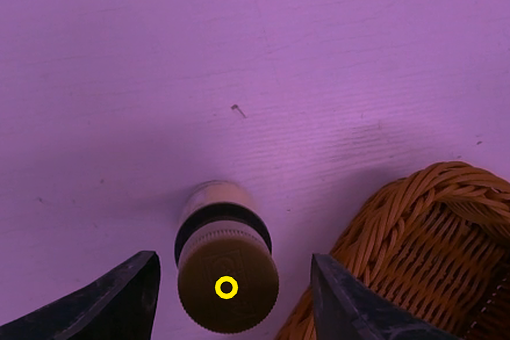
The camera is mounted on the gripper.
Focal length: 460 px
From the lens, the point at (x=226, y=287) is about 12.4 centimetres away.
